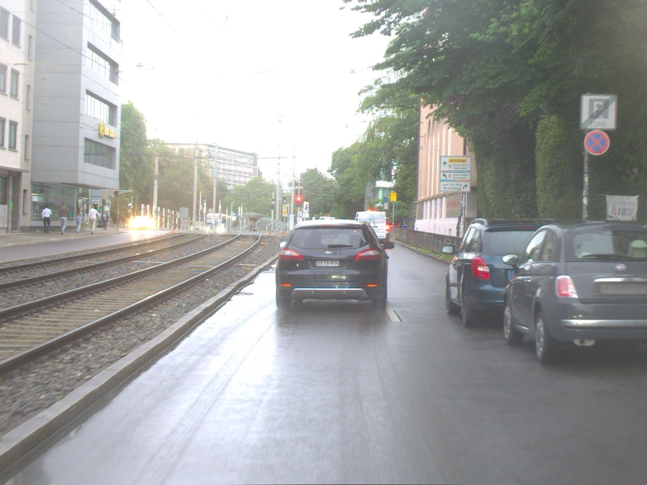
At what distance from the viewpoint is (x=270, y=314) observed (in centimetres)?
2136

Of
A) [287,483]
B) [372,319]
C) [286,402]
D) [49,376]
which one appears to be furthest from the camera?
[372,319]

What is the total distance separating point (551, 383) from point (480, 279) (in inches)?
245

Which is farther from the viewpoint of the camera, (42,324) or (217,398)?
(42,324)

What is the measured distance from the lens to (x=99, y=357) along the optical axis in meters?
14.3

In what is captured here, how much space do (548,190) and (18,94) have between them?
128 feet

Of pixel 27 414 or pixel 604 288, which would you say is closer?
pixel 27 414

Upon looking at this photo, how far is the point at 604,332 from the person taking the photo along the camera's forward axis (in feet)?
45.8

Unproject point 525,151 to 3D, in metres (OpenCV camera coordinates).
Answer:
(7.37, -3.32, 50.54)

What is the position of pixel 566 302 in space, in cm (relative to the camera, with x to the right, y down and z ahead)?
(248, 61, 1412)

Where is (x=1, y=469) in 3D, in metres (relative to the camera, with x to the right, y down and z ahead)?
(-1.84, 1.29, 7.96)

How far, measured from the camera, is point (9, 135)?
252ft

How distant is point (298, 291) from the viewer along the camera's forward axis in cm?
2154

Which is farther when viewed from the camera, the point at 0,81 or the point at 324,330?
the point at 0,81

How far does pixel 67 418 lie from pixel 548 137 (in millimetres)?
42225

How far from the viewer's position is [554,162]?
42631 mm

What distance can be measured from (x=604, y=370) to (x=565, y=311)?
70cm

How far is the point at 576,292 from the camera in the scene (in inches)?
557

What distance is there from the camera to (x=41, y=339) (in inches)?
661

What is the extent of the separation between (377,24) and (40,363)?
901 inches

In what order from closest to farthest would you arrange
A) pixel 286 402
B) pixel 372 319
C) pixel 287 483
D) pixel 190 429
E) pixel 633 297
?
pixel 287 483, pixel 190 429, pixel 286 402, pixel 633 297, pixel 372 319

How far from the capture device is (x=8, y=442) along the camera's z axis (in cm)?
856

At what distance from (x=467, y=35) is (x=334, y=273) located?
13.7 m
